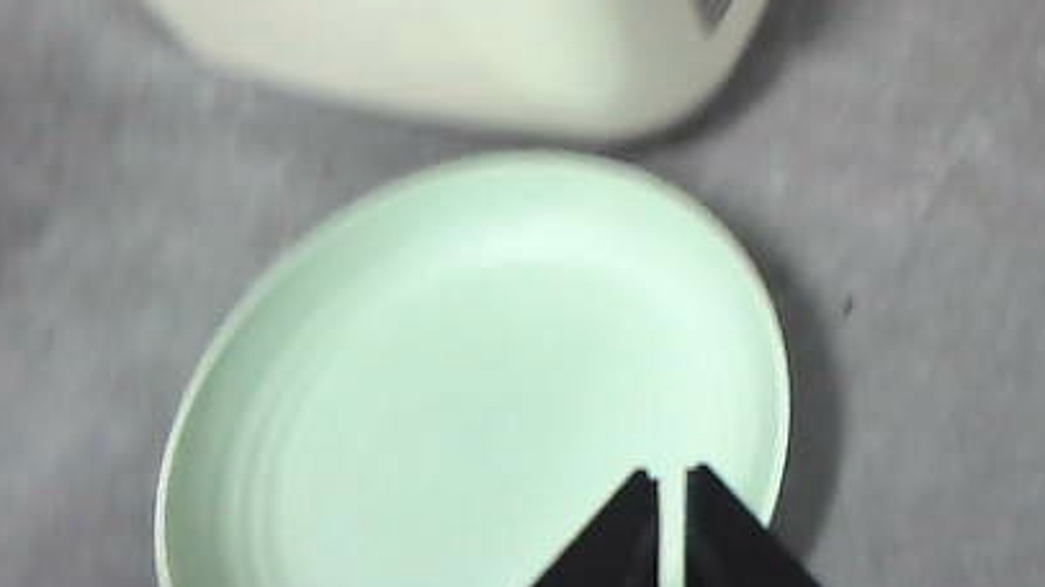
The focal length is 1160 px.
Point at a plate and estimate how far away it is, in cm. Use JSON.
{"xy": [510, 330], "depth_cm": 39.1}
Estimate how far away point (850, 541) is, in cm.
33.0
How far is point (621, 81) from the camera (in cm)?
37.9
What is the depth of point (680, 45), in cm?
37.8
